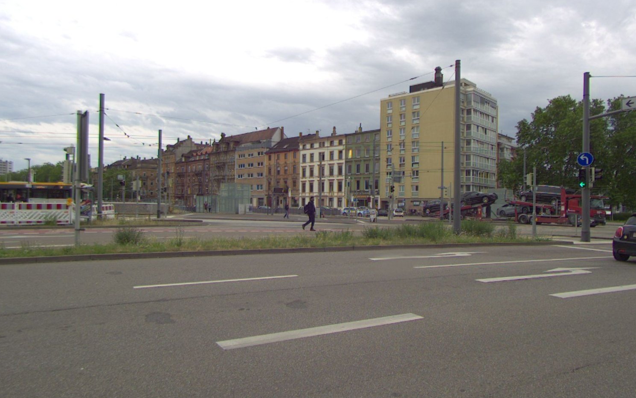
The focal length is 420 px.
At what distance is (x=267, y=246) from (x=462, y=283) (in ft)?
17.0

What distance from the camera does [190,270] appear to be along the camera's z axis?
7836 millimetres

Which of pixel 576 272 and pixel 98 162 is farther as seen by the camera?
pixel 98 162

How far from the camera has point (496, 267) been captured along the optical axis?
9.63m

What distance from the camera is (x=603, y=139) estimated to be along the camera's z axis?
245 ft

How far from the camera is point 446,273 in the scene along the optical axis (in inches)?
340

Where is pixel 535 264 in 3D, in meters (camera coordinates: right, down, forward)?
(5.24, 1.52, 10.54)

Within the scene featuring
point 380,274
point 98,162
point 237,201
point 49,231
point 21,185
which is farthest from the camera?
point 237,201

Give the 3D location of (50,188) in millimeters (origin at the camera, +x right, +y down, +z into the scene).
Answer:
(-24827, -914, 37349)

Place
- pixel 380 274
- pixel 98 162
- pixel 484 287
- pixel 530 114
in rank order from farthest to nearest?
pixel 530 114
pixel 98 162
pixel 380 274
pixel 484 287

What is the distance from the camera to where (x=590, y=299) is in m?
6.86

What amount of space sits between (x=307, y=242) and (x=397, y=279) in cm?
455

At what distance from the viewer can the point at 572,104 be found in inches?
2859

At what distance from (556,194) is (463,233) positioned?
32997 mm

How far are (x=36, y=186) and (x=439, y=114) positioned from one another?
64.8 m

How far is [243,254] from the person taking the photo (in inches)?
401

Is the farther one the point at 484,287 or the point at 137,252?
the point at 137,252

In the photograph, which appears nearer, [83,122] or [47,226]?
[83,122]

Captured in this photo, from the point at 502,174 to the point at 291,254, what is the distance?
71.6 meters

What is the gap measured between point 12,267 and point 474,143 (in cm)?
8238

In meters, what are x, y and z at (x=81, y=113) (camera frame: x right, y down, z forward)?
(-5.77, -2.00, 9.89)

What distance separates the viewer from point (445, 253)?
1193 centimetres

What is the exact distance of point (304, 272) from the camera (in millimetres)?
8048
